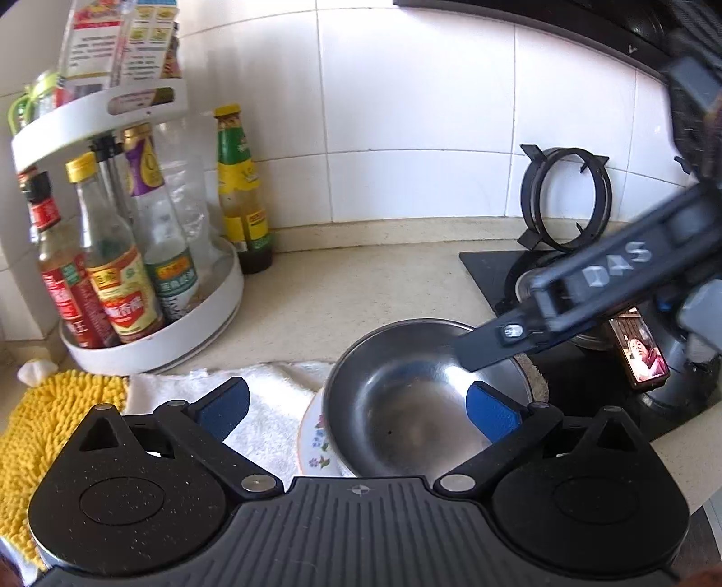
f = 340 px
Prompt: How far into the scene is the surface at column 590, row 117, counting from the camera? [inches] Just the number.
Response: 18.5

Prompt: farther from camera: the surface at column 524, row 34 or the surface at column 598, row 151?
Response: surface at column 598, row 151

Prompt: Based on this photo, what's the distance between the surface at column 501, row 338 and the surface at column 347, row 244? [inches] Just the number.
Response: 19.3

